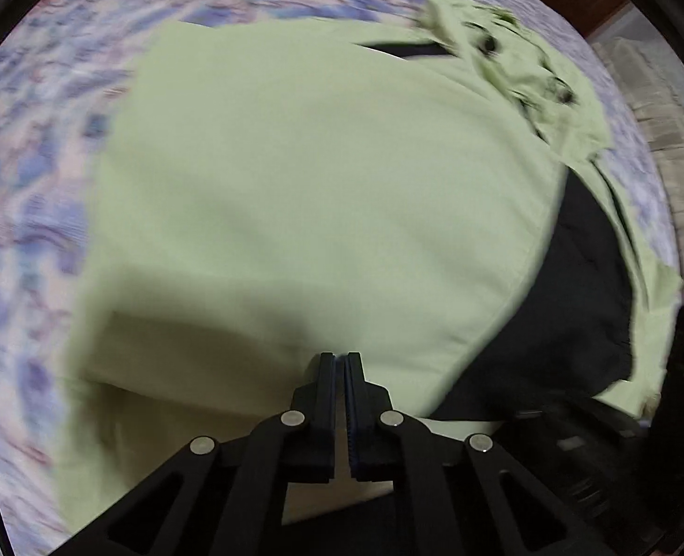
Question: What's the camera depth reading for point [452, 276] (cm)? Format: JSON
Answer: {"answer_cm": 13}

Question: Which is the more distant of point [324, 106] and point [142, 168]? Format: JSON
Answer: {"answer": "point [324, 106]"}

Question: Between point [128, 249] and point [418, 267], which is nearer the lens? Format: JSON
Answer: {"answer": "point [128, 249]"}

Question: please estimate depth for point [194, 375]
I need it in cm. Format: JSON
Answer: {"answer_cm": 9}

